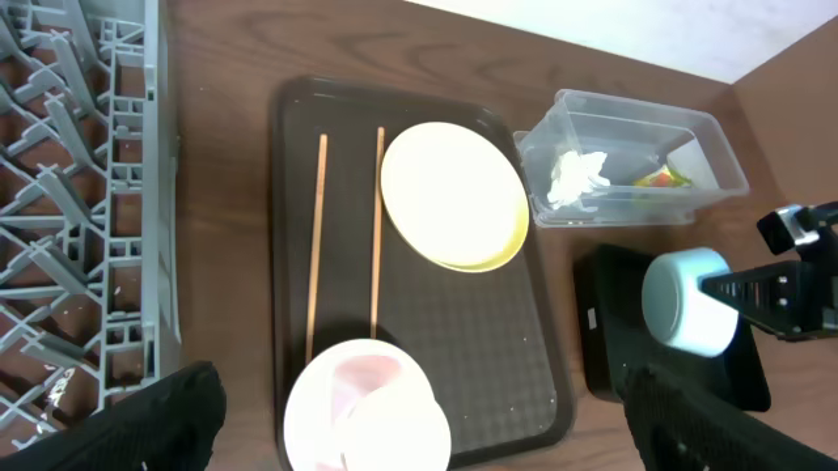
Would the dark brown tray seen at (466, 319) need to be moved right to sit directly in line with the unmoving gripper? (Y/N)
N
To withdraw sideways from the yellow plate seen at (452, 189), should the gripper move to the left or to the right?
left
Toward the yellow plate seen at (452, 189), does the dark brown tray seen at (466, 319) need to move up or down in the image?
up
